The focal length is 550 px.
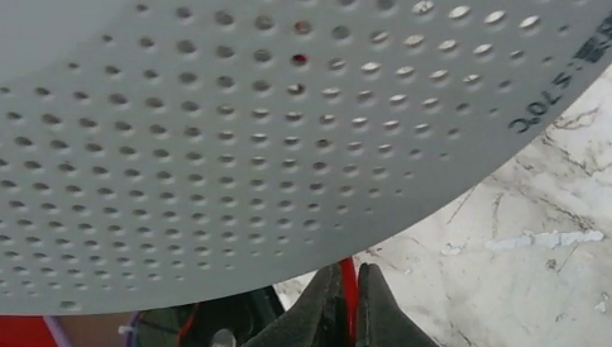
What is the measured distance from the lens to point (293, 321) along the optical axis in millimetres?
101

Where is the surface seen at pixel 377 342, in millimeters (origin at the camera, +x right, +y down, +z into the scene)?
(12, 28, 87)

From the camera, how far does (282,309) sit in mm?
383

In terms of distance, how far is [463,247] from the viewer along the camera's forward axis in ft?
0.94

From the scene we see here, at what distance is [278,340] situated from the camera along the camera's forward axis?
92 mm

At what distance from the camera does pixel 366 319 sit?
0.10 meters

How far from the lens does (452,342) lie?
268mm

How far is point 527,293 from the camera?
0.25 metres

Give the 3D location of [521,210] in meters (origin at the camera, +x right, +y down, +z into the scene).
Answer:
(0.110, 0.019, 0.268)

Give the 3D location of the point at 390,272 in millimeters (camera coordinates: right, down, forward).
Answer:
(50, 58, 316)

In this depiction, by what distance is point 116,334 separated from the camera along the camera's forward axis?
513 millimetres

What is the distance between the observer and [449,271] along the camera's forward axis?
28.6 centimetres
